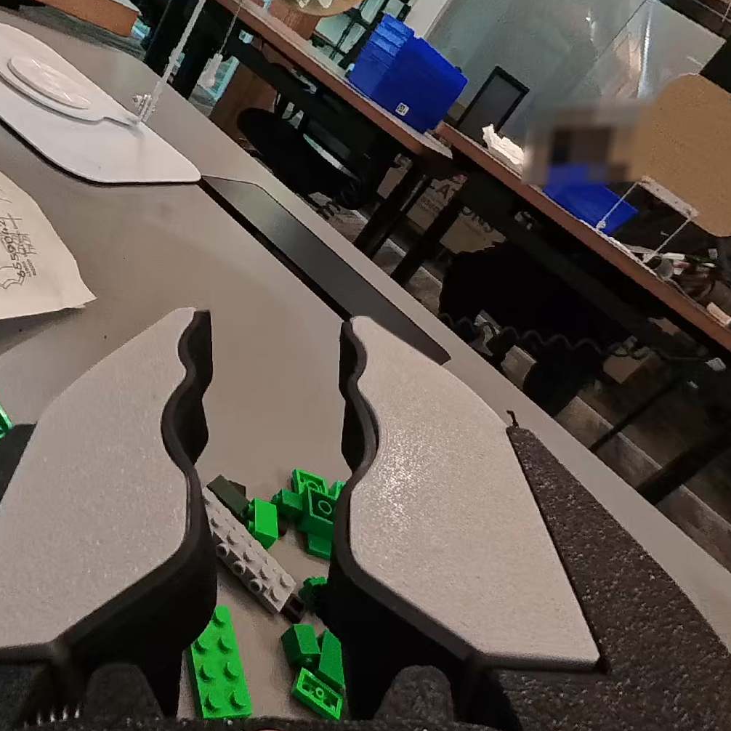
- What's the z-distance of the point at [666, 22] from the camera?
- 132.4 inches
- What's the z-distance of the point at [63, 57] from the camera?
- 19.8 inches
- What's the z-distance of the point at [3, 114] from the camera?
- 13.2 inches
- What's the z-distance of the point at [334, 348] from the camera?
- 15.4 inches
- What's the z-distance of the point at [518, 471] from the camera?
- 3.5 inches
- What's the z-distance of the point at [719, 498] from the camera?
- 153.2 inches
